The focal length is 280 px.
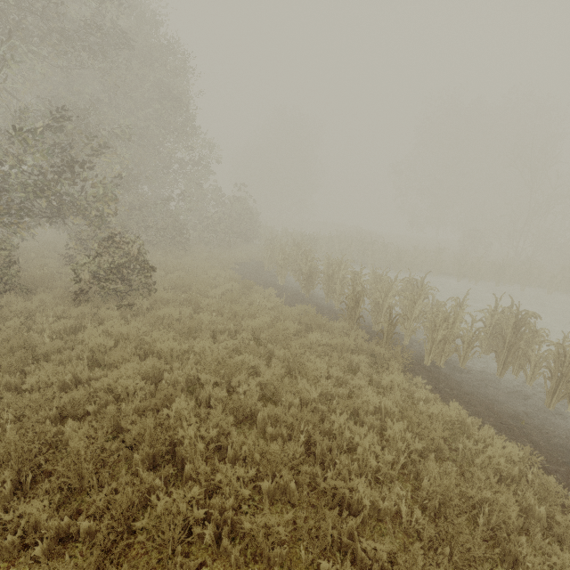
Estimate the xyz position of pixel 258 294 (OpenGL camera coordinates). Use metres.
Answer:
(-0.99, -0.35, -10.75)

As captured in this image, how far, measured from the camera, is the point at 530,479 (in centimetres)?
416

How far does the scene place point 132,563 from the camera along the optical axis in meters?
2.69

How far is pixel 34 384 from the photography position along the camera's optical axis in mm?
4996

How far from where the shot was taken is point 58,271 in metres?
11.8

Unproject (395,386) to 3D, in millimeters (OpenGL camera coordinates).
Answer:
(2237, -2057, -5750)

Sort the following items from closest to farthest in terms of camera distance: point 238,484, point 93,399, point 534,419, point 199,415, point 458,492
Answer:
point 238,484, point 458,492, point 199,415, point 93,399, point 534,419

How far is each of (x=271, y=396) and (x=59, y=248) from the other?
1668 centimetres

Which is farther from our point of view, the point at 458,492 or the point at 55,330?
the point at 55,330

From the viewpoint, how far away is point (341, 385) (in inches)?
252

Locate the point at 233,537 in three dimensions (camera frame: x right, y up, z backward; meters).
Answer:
(-0.60, -2.95, -3.33)

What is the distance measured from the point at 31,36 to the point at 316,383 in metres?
14.5

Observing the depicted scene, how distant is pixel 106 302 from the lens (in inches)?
343

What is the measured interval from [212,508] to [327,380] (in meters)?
3.28

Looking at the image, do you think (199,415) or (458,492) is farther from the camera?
(199,415)

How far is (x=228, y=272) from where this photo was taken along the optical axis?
13.7 metres

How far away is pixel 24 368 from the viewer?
18.3 feet

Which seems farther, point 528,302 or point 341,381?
point 528,302

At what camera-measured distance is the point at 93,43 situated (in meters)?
10.5

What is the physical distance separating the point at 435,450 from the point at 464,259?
62.4ft

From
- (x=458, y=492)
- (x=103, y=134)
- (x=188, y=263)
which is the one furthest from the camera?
(x=188, y=263)
